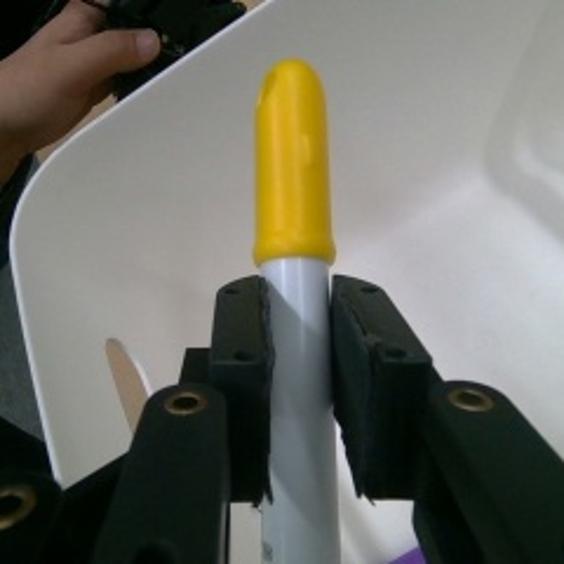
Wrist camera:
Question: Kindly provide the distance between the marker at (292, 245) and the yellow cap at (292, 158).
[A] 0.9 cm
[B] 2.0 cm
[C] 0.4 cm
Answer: B

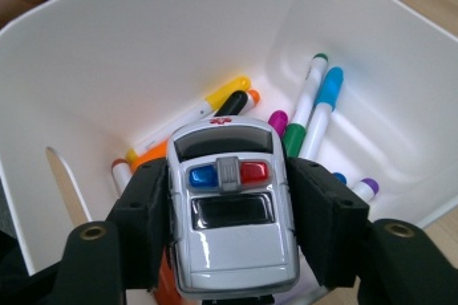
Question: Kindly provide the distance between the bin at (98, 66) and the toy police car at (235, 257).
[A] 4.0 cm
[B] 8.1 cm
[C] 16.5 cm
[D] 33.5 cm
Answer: C

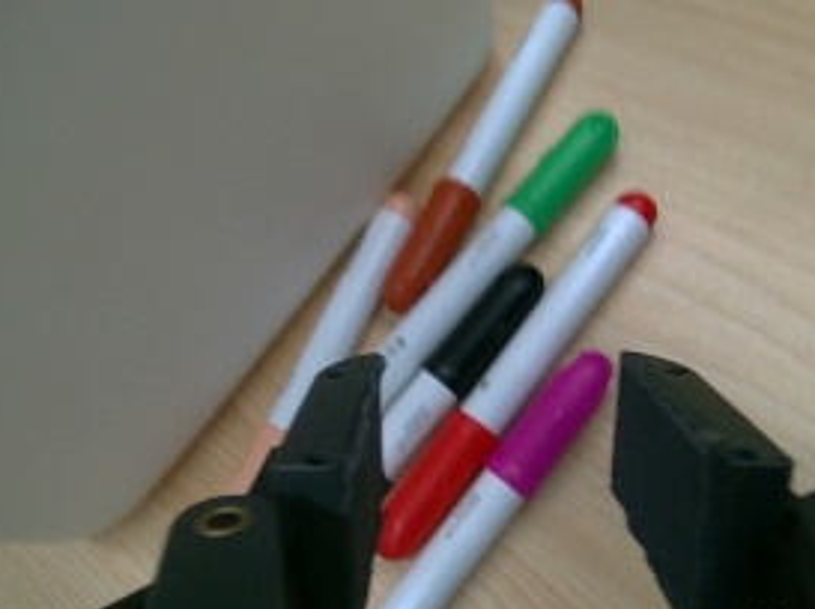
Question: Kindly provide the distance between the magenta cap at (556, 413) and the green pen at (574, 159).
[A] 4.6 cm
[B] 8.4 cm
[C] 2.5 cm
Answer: B

